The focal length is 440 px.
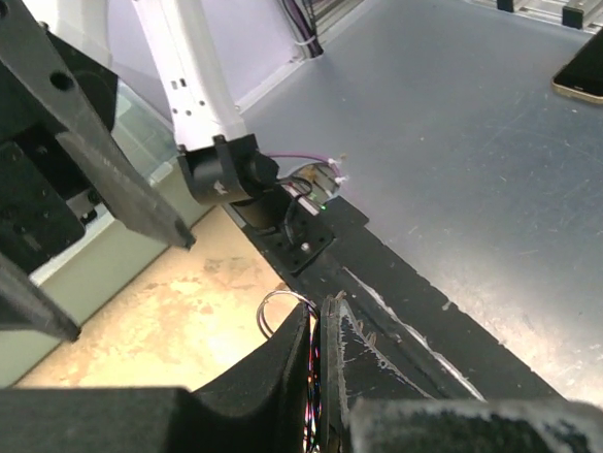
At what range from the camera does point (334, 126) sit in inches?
25.71

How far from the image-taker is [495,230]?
1.449 feet

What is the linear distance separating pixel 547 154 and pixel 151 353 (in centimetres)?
52.2

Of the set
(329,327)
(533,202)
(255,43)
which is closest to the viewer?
(329,327)

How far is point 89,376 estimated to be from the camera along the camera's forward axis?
0.581m

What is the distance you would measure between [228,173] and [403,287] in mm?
213

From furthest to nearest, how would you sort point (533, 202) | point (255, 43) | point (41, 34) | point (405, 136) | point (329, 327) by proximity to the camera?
1. point (255, 43)
2. point (405, 136)
3. point (533, 202)
4. point (41, 34)
5. point (329, 327)

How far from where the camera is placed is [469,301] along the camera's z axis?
0.411 m

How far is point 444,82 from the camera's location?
60.6 centimetres

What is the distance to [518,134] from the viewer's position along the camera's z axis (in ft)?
1.635

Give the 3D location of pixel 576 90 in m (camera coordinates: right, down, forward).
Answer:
(0.323, -0.161, 0.490)

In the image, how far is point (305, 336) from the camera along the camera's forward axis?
110 mm

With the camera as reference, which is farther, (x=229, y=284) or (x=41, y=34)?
(x=229, y=284)

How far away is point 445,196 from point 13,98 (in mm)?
415

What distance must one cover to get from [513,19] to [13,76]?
0.659m

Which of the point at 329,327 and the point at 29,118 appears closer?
the point at 329,327

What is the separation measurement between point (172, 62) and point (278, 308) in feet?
0.914

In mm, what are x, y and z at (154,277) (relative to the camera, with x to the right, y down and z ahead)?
(-203, 71, 638)

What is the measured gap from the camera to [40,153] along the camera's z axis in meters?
0.195

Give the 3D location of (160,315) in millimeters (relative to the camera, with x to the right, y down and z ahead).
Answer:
(-181, 115, 591)

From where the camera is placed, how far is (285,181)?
595 mm

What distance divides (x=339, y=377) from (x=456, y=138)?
0.507 metres

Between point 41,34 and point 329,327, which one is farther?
point 41,34
